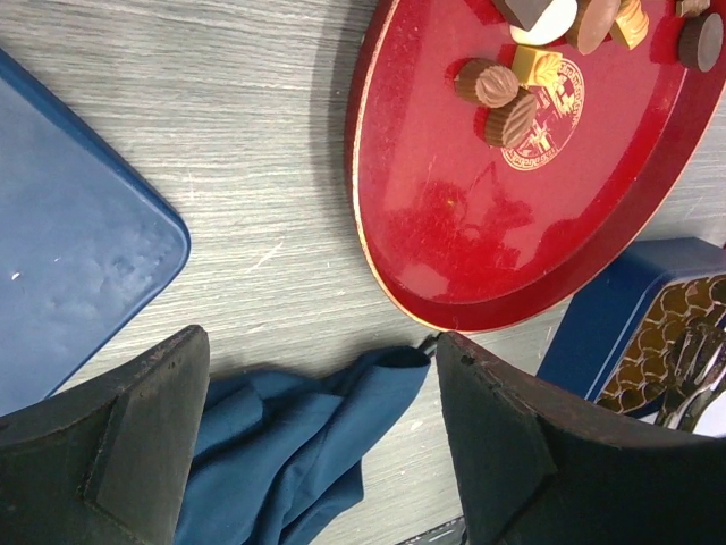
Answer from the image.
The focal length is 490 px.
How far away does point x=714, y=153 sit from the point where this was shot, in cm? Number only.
45.8
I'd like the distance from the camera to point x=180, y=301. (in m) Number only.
0.255
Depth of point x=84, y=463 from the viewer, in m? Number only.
0.071
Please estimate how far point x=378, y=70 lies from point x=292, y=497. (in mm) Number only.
280
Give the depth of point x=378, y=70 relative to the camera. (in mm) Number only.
245
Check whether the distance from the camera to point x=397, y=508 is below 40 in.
Yes
